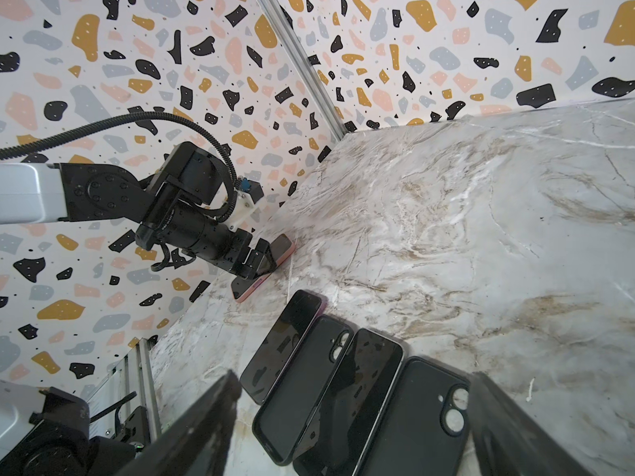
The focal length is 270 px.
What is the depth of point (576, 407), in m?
0.203
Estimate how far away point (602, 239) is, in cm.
27.0
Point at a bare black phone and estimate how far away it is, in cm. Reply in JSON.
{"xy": [333, 442], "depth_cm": 26.8}
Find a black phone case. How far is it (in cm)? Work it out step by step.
Position in the image: (414, 449)
Edges: (383, 414), (463, 448)
Size in pixels = √((463 − 383)² + (448 − 414)²) = 87 px
True size ≈ 7.3 cm
Depth = focal length × true size ÷ size in pixels = 270 × 7.3 ÷ 87 = 22.7 cm
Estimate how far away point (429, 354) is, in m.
0.282
